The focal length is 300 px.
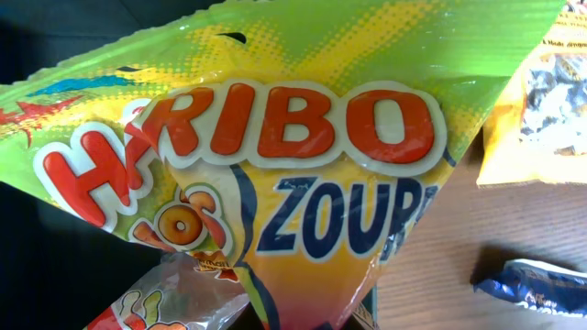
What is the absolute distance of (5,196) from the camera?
162mm

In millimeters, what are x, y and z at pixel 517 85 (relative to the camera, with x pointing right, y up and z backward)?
(157, 56, -208)

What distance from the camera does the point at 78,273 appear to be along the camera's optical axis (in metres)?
0.196

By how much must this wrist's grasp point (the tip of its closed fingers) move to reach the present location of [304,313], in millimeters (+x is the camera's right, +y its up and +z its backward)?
(3, 2, 32)

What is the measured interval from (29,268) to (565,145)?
14.75 inches

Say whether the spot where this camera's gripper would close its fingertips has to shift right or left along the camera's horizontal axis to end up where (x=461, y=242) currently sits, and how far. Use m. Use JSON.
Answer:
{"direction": "right", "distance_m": 0.137}

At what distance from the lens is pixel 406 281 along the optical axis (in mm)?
237

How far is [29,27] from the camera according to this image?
167 millimetres

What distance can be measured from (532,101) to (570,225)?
134 millimetres

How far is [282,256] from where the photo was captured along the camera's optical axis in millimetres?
67

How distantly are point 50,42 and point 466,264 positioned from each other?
0.338 metres

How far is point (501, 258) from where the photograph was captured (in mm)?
251

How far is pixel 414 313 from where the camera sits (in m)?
0.241

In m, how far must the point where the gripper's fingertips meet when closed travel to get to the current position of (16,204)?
0.179

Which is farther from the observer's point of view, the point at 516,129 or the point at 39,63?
the point at 516,129

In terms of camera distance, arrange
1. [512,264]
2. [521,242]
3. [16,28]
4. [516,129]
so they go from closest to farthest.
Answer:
[16,28]
[516,129]
[512,264]
[521,242]

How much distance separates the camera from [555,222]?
0.257 m

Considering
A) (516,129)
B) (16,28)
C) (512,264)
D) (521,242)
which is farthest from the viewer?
(521,242)

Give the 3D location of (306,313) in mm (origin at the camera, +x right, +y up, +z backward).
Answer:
(2, -31, -63)

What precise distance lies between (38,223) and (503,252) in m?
0.348

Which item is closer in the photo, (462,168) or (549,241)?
(462,168)

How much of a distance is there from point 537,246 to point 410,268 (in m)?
0.121

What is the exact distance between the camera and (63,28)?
0.561 feet

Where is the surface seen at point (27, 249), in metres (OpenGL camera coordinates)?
(-0.166, -0.052, -0.183)

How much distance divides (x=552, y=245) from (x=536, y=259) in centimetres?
2.0

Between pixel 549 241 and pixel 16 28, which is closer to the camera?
pixel 16 28

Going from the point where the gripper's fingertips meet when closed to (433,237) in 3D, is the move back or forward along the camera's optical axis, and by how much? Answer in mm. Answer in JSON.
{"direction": "forward", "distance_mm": 143}
